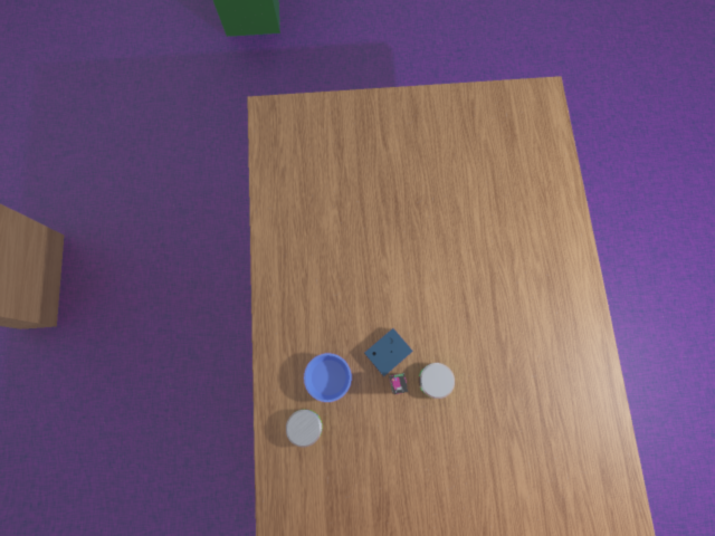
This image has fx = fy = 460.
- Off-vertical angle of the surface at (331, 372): 90 degrees
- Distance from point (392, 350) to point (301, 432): 29.4 cm
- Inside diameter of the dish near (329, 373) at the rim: 10.6 cm
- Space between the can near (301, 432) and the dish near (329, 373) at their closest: 3.1 cm
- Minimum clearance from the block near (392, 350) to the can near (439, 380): 4.8 cm
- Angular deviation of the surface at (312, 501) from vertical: 90 degrees
